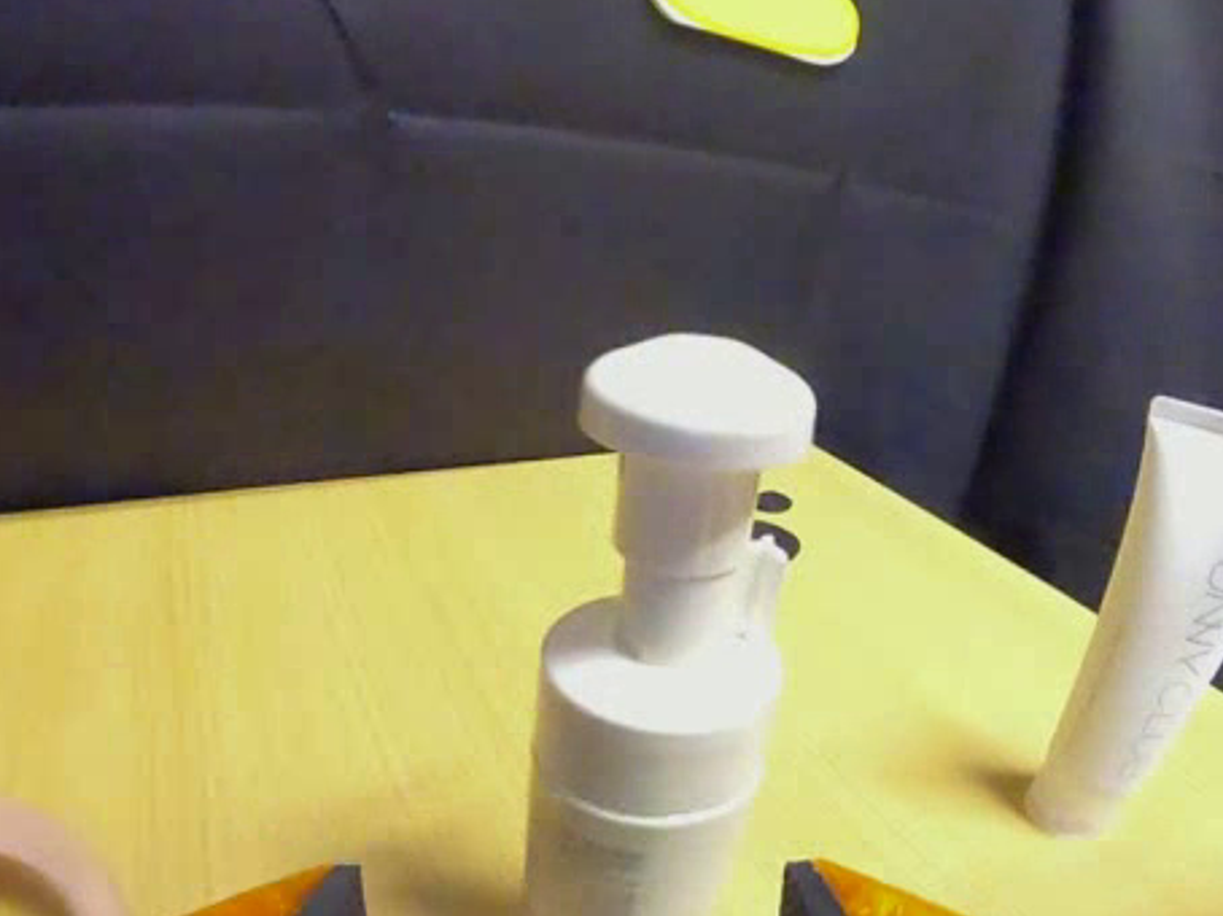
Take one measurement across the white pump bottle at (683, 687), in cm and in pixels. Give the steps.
Physical size ≈ 3.8 cm
Endpoints: (540, 669), (775, 699)
Size in the image = √((775 - 540)² + (699 - 669)²) = 237 px
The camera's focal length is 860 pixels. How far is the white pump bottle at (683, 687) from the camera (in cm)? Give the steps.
Depth = focal length · physical size / size in the image = 860 · 3.8 / 237 = 13.8 cm
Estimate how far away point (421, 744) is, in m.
0.289
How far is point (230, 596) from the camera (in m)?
0.364
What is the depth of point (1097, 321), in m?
0.608
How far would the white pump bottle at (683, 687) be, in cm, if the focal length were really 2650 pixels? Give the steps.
Depth = focal length · physical size / size in the image = 2650 · 3.8 / 237 = 42.5 cm
